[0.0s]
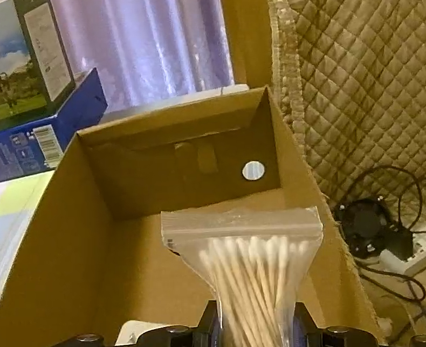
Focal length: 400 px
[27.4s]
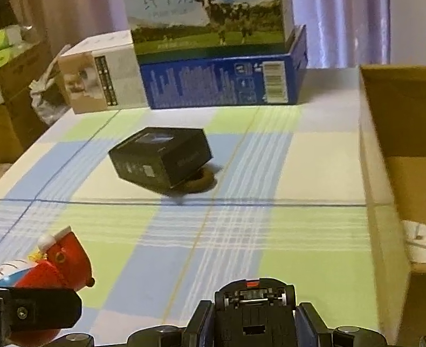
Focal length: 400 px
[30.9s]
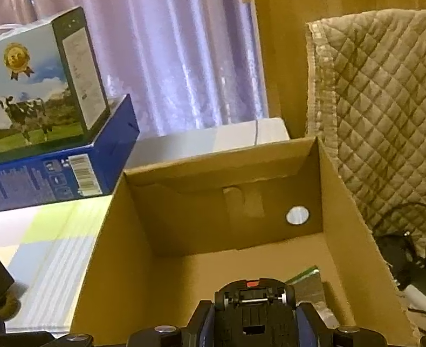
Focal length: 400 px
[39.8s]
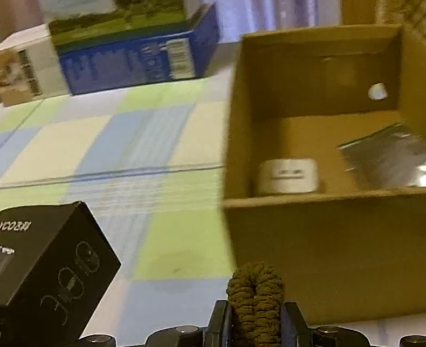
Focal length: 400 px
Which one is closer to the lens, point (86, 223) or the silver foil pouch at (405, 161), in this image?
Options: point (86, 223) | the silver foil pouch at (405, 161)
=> point (86, 223)
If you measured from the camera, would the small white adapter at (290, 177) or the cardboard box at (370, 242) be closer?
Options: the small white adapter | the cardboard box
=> the cardboard box
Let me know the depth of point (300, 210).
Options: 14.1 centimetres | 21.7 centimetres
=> 21.7 centimetres
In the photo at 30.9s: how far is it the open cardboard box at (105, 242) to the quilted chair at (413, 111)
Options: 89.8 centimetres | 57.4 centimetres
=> 57.4 centimetres
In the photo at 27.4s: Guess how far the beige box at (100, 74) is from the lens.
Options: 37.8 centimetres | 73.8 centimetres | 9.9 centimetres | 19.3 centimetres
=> 73.8 centimetres
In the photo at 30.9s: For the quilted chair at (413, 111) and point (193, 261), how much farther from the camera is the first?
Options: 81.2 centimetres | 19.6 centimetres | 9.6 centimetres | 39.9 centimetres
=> 19.6 centimetres
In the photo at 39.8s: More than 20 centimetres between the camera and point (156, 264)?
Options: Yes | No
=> Yes
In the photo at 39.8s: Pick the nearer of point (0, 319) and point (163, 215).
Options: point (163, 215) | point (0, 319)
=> point (0, 319)
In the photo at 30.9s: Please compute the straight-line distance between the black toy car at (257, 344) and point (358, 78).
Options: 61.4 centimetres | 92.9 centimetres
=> 61.4 centimetres
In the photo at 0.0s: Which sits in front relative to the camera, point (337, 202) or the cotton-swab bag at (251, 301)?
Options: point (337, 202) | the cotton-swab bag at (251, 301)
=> the cotton-swab bag at (251, 301)
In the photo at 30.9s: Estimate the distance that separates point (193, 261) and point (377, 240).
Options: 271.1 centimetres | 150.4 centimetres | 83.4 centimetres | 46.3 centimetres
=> 46.3 centimetres
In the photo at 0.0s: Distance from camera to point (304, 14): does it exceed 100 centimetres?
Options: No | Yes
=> No
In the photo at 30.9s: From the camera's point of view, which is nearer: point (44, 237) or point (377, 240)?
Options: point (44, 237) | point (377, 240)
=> point (44, 237)
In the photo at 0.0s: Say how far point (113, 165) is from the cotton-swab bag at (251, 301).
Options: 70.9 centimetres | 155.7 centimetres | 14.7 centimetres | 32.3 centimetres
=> 32.3 centimetres
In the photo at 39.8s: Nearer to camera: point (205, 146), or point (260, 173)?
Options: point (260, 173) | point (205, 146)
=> point (260, 173)
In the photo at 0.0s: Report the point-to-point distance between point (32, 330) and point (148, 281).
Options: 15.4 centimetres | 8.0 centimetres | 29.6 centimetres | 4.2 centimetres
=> 15.4 centimetres
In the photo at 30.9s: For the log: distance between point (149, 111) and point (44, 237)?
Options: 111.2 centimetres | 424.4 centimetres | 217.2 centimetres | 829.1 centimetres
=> 111.2 centimetres
